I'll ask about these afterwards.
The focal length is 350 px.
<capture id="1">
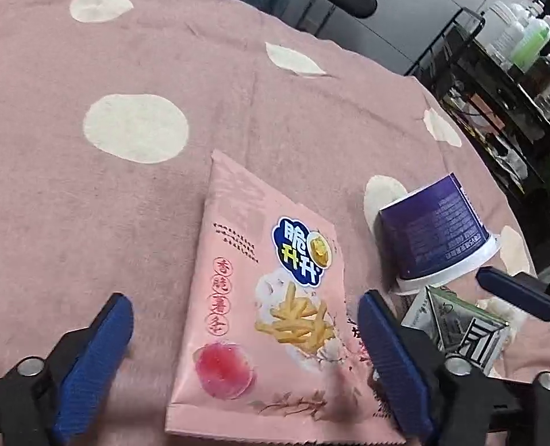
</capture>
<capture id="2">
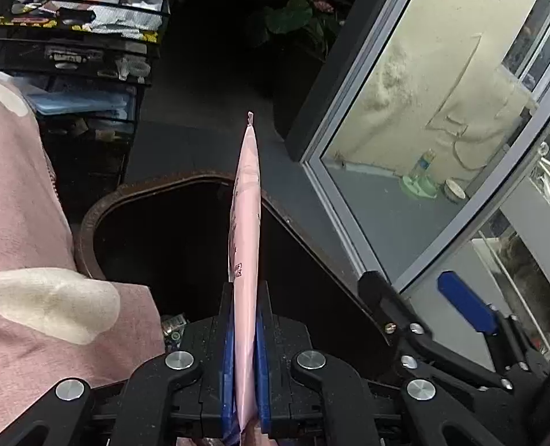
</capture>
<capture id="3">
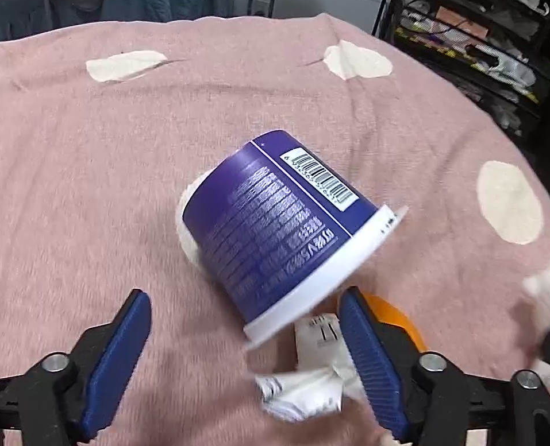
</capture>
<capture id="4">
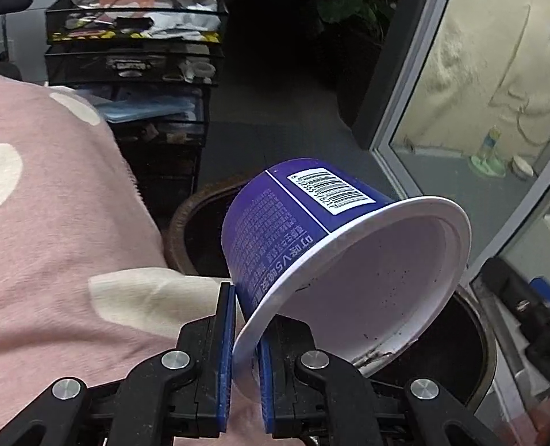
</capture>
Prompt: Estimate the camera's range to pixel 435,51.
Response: ~1301 millimeters.

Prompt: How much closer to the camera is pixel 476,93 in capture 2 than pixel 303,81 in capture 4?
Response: 473 millimeters.

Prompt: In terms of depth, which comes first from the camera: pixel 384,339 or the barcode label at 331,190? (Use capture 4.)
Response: The barcode label at 331,190.

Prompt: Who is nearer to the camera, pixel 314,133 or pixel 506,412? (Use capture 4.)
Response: Pixel 506,412.

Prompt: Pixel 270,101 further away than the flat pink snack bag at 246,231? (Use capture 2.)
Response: Yep.

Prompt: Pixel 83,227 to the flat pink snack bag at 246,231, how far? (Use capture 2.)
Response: ~195 millimeters.

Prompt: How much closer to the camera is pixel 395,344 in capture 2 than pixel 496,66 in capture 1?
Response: 532 millimeters.

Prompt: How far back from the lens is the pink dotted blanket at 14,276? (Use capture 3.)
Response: ~140 millimeters.

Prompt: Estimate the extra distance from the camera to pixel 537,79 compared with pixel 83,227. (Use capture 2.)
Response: ~1633 millimeters.

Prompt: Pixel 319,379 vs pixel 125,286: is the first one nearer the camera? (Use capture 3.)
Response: Yep.

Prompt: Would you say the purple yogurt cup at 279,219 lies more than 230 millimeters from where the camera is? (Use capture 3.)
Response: Nope.

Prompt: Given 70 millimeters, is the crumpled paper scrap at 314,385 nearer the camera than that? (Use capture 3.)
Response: Nope.

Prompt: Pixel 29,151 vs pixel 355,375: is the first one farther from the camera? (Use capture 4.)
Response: Yep.

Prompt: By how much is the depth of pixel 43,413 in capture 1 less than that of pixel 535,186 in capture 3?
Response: 175 millimeters.

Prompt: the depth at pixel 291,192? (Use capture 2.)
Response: ~1575 millimeters.

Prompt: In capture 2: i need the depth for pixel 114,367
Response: ~155 millimeters.

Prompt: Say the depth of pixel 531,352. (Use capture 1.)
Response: ~245 millimeters.

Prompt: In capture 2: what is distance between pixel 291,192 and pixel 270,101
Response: ~928 millimeters.

